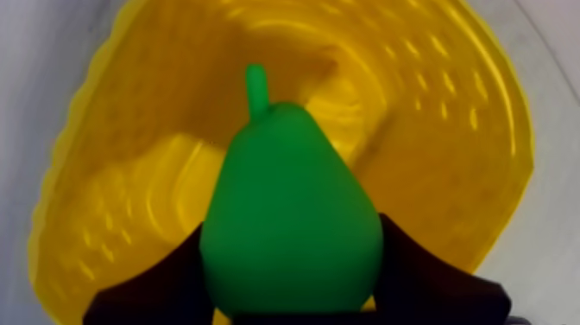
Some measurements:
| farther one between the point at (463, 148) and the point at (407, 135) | The point at (407, 135) |
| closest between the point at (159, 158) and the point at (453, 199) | The point at (453, 199) |
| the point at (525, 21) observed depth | 217 millimetres |
